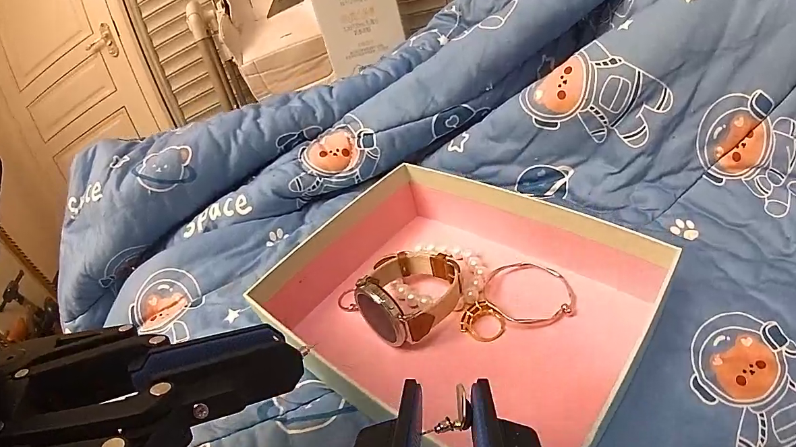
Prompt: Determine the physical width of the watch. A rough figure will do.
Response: 63 millimetres

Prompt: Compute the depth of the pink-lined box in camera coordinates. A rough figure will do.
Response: 210 millimetres

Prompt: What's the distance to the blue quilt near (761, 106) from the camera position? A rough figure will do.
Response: 212 millimetres

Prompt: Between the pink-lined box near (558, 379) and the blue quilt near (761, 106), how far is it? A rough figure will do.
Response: 244 millimetres

